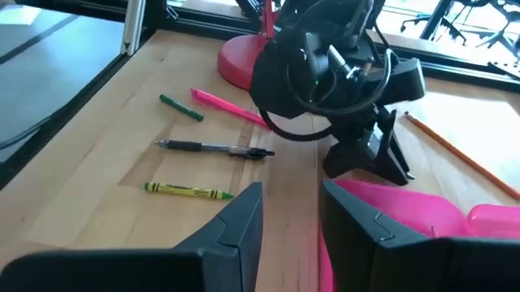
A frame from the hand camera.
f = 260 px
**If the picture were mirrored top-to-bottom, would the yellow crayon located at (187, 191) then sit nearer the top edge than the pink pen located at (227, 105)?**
Yes.

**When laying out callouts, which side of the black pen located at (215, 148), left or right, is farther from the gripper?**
Left.

